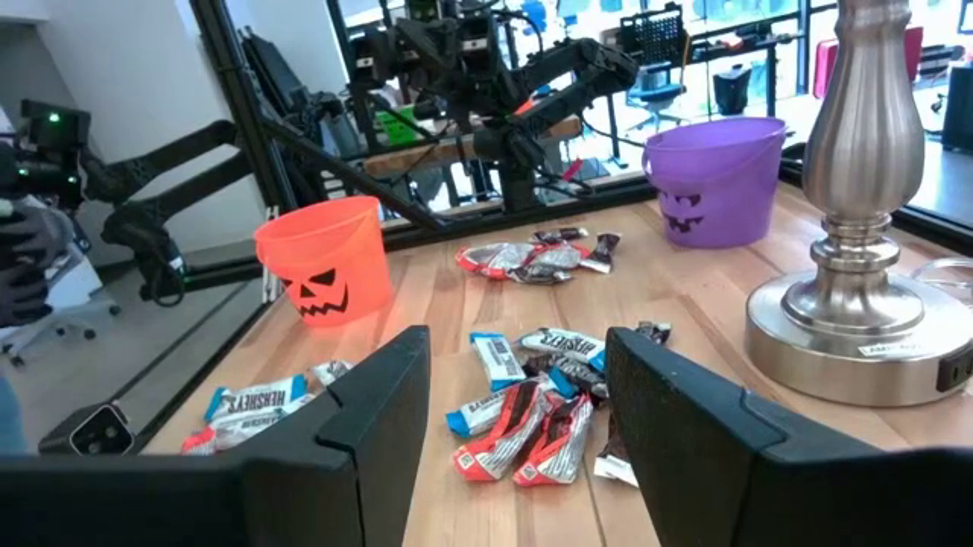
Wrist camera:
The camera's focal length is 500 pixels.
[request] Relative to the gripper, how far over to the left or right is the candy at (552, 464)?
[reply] 2.9 cm to the right.
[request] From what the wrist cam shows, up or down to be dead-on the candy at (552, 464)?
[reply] Down.
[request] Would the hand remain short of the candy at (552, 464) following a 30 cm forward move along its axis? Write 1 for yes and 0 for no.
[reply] 0
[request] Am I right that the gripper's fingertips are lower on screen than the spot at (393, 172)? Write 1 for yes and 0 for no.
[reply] 1.
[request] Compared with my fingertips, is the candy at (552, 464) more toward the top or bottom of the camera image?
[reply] Bottom.
